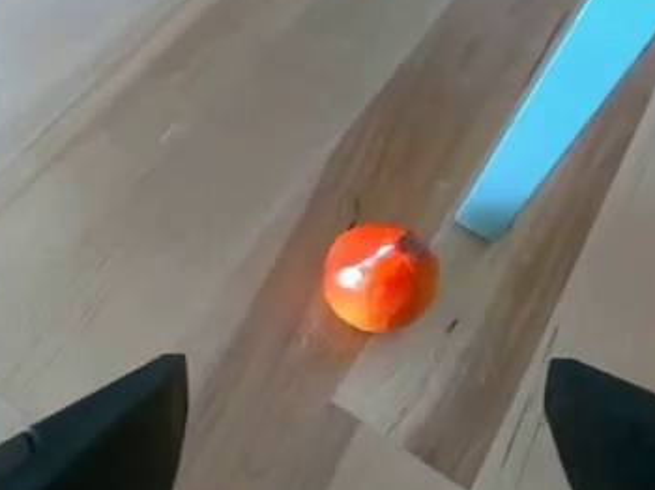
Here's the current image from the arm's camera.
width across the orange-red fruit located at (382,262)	3.0 cm
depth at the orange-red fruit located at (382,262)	15.7 cm
